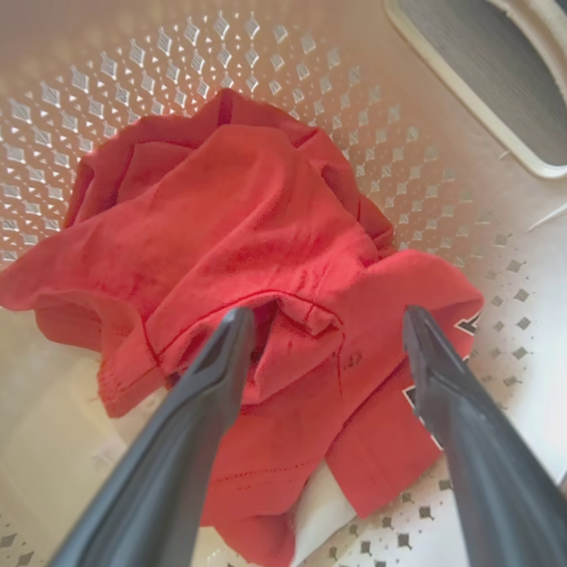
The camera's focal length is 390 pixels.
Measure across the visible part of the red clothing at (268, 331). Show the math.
Actual size ≈ 19.6 cm
Endpoints: (96, 150), (411, 482)
Apparent size = √((411 - 96)² + (482 - 150)²) = 458 px
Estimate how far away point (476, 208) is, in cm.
16.3
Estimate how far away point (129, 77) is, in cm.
16.1
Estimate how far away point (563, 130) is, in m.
0.35
